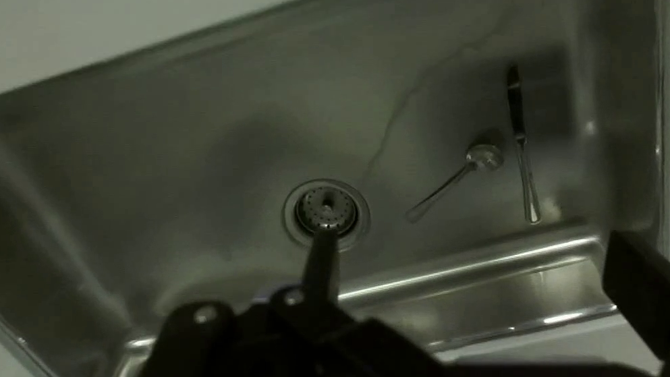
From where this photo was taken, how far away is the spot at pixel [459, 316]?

611 mm.

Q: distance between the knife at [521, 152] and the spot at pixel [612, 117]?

105 mm.

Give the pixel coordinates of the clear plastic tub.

Clear plastic tub not found.

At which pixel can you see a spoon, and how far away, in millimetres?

[483, 157], 574 mm

